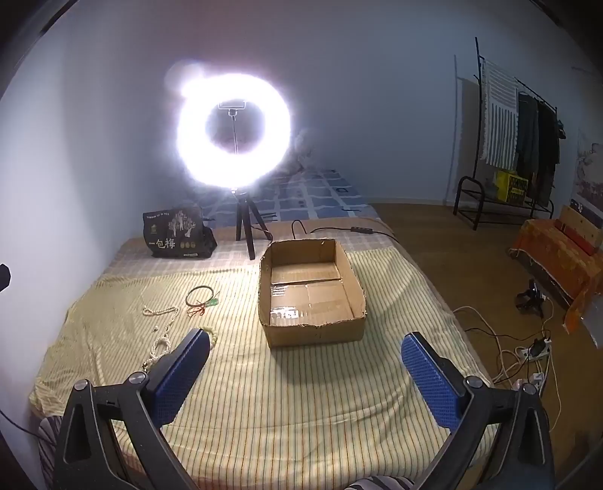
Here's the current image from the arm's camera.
Depth-wise, which is further back, pixel (x=386, y=114) or pixel (x=254, y=280)? Answer: pixel (x=386, y=114)
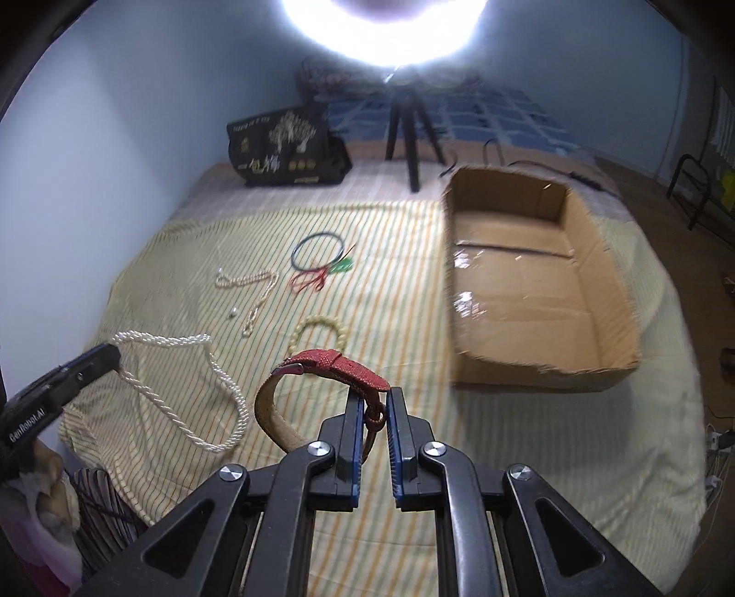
Depth-wise, which is further back, pixel (x=503, y=349) or pixel (x=382, y=533)? Answer: pixel (x=503, y=349)
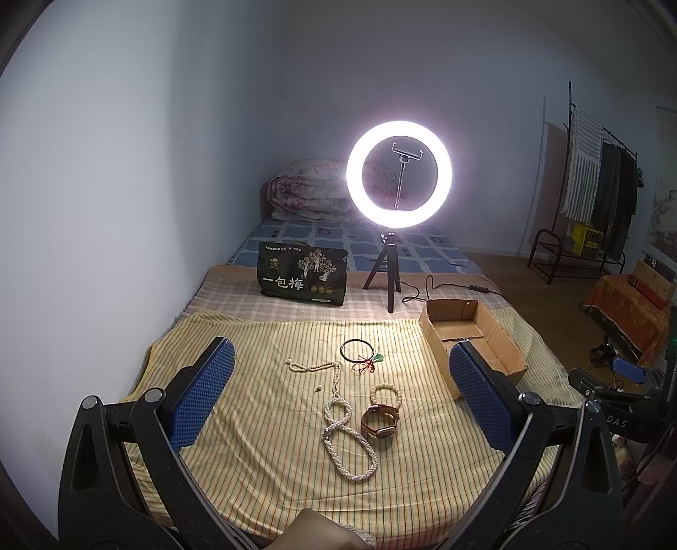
Depth-wise, which is further back, pixel (x=120, y=304) or pixel (x=169, y=136)? Answer: pixel (x=169, y=136)
